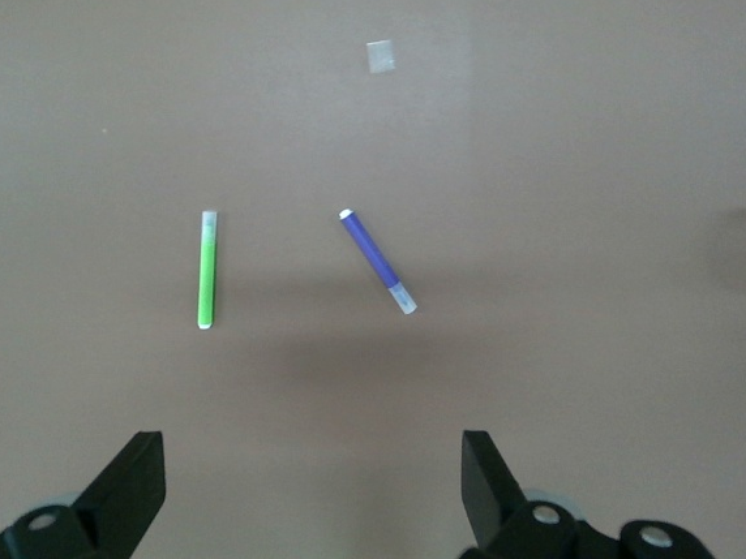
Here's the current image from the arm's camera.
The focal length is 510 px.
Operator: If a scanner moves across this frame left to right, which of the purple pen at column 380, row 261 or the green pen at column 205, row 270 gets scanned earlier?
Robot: the green pen
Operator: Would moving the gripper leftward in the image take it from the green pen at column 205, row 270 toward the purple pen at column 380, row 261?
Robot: no
